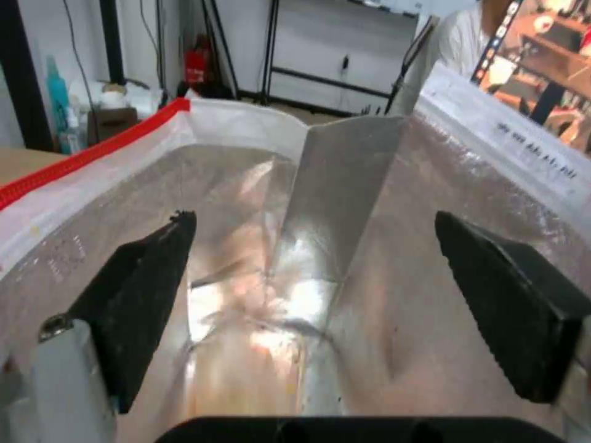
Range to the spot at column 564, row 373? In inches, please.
3.0 inches
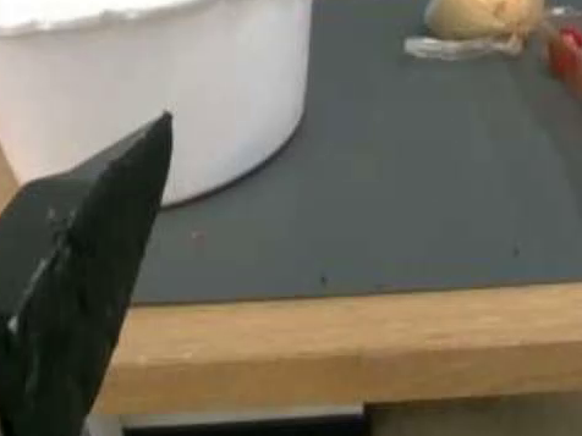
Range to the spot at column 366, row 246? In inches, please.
11.7 inches
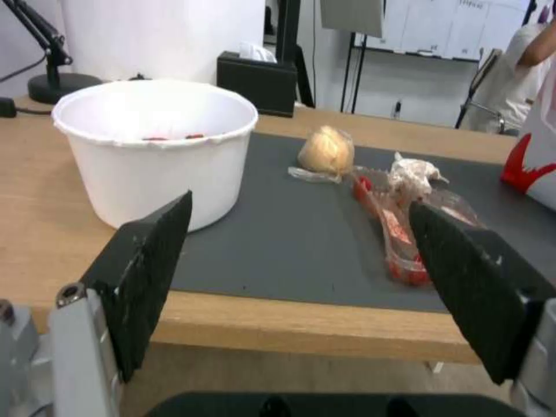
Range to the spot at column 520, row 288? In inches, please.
3.1 inches
